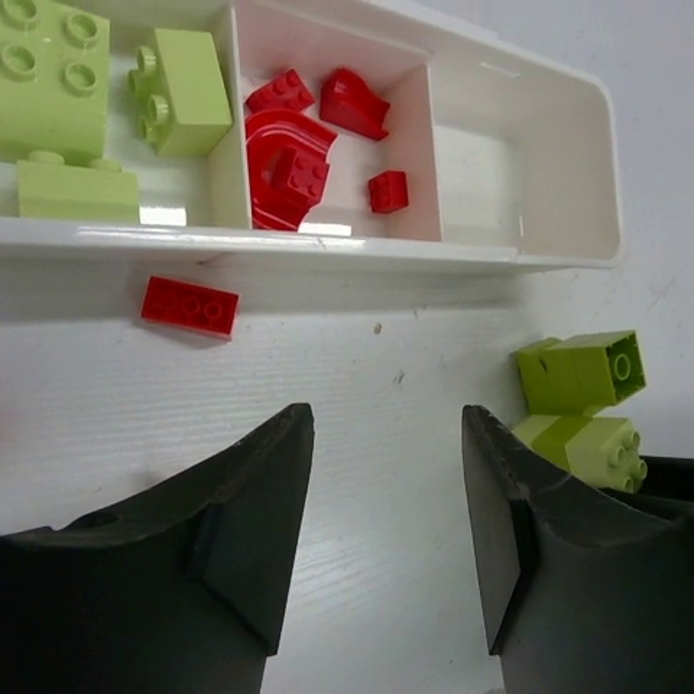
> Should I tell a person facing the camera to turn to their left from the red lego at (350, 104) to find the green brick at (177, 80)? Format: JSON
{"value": "no"}
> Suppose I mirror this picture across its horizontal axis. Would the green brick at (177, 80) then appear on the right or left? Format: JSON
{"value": "left"}
